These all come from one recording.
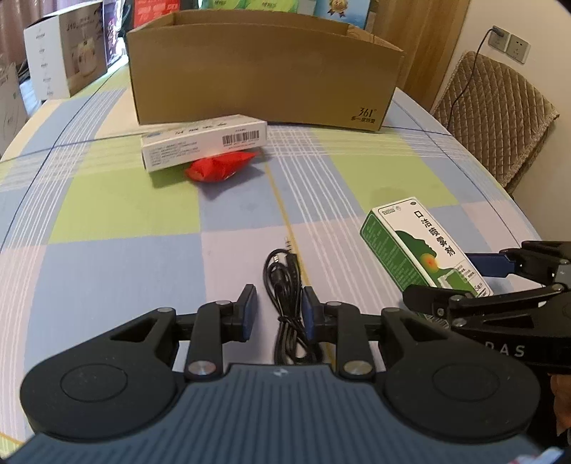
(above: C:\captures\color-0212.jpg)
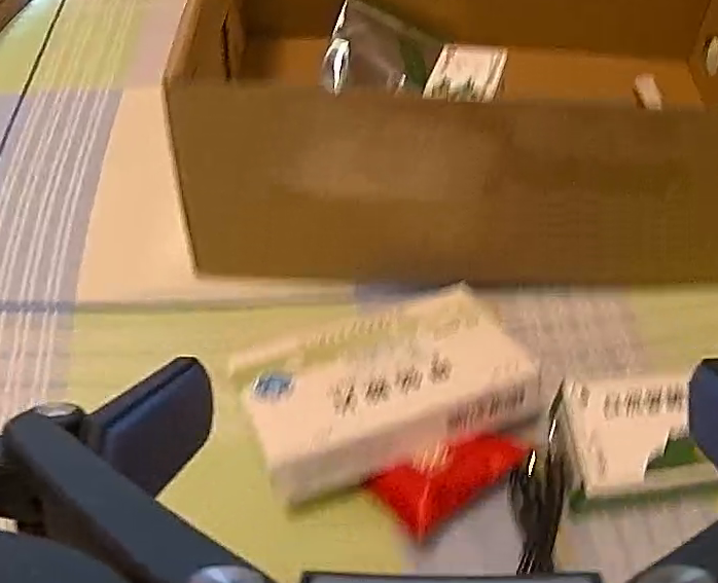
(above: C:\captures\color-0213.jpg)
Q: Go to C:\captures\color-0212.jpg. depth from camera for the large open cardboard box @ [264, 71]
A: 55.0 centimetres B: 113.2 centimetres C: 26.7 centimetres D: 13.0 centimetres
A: C
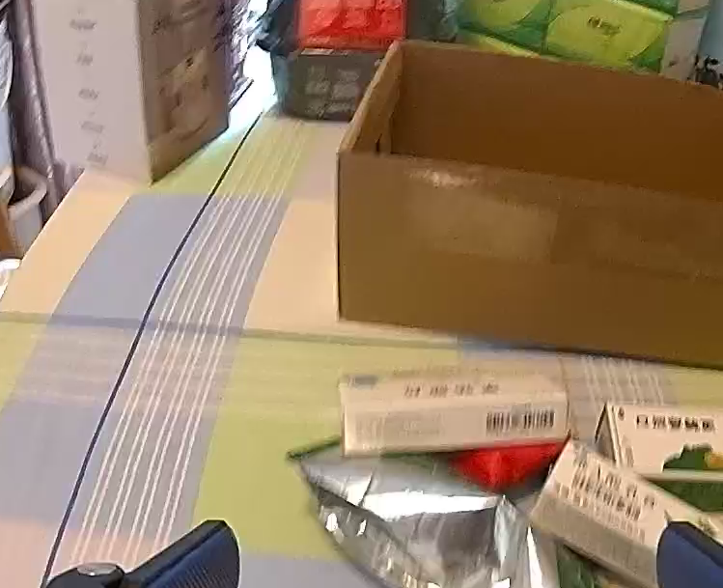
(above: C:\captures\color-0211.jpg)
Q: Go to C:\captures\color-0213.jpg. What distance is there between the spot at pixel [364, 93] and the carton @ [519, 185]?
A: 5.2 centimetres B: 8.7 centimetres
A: B
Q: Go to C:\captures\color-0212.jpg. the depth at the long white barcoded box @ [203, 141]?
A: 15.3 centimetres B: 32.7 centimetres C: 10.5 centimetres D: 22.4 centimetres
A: D
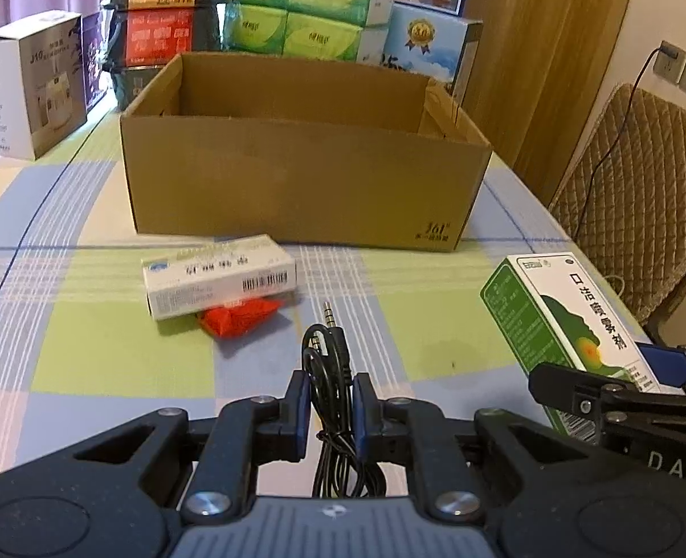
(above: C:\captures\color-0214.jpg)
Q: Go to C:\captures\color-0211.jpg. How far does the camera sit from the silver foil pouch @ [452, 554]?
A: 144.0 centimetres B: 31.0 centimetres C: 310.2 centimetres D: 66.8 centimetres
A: B
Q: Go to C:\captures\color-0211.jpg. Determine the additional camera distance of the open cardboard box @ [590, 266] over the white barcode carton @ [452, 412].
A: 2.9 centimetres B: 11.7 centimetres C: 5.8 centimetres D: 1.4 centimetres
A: C
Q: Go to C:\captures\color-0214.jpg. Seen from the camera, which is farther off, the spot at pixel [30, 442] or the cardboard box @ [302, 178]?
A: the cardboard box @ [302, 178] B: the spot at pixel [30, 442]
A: A
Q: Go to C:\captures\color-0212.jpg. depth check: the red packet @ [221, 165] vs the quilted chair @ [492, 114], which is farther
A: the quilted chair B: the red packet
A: A
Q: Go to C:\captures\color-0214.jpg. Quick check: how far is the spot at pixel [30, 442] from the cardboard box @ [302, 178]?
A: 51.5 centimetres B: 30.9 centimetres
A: B
